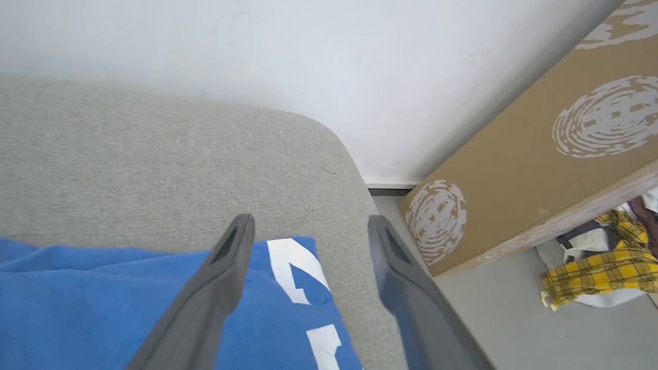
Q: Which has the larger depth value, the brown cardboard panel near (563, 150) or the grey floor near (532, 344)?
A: The grey floor.
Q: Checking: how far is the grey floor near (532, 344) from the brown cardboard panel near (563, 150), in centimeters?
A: Approximately 54.3 cm.
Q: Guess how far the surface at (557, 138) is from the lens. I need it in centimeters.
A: Approximately 58.3 cm.
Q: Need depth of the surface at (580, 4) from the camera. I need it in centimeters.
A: Approximately 52.4 cm.
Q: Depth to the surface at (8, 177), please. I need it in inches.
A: Approximately 7.6 in.
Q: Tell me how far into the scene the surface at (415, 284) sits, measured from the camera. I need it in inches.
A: Approximately 3.0 in.
